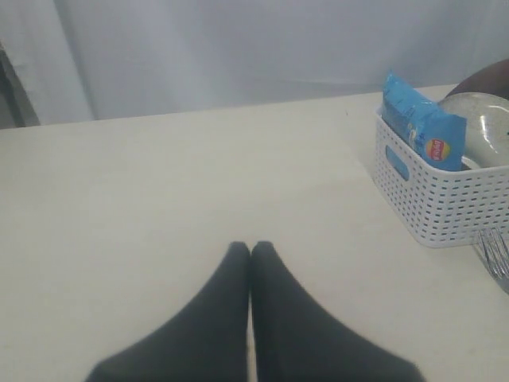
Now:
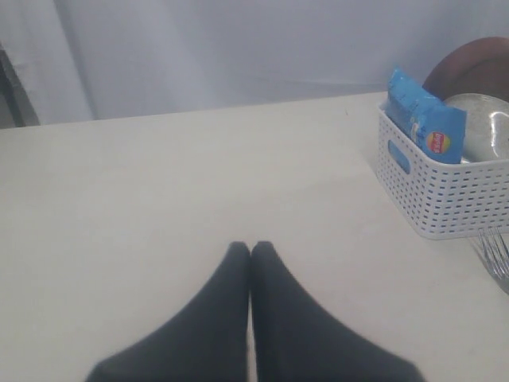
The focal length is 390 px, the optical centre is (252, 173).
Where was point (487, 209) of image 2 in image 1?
[488, 216]
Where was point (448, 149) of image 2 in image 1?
[448, 156]
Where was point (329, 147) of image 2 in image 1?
[329, 150]
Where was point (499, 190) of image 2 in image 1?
[500, 197]
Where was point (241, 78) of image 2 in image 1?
[242, 78]
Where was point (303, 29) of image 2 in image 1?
[304, 30]
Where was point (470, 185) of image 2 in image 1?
[471, 192]
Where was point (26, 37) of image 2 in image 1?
[26, 37]
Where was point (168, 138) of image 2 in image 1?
[167, 141]
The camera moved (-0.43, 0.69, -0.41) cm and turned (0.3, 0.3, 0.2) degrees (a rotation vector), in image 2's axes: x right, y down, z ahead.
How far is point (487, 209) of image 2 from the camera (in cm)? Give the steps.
In image 1: (488, 216)
Lens distortion: small
Without the rotation = (488, 216) rotated by (-0.3, -0.3, -0.2) degrees = (486, 217)
Parallax in y = 217 - 209 = 8 px, too small to triangulate
Depth by eye ≈ 35.2 cm
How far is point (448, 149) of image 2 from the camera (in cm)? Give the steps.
In image 1: (448, 156)
Lens distortion: small
Without the rotation = (448, 156) rotated by (-0.3, -0.3, -0.2) degrees = (445, 157)
Parallax in y = 157 - 149 = 8 px, too small to triangulate
Depth by eye ≈ 32.1 cm
